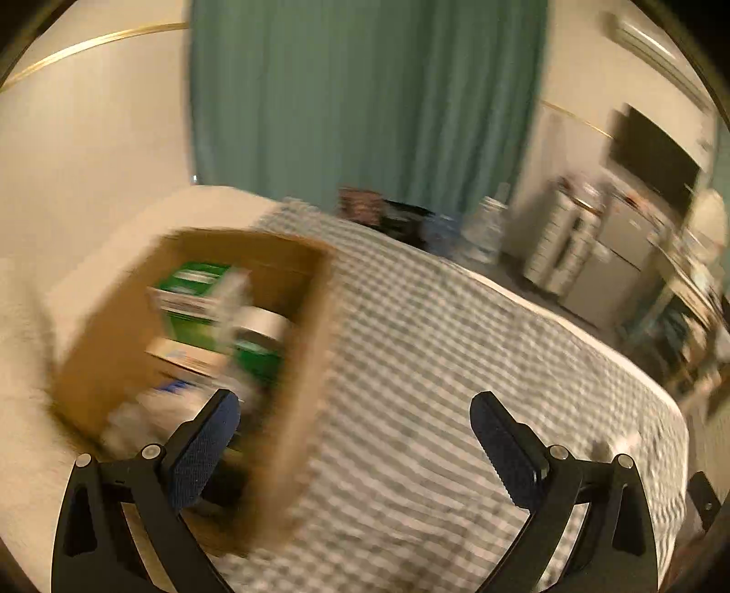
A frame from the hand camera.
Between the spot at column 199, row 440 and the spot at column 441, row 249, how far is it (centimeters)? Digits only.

165.3

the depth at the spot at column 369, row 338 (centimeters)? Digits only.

38.4

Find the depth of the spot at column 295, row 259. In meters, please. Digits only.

0.315

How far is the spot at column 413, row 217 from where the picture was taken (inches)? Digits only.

74.2

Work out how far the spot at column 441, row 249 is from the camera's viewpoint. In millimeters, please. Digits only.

1573

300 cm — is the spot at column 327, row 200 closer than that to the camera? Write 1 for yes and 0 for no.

1

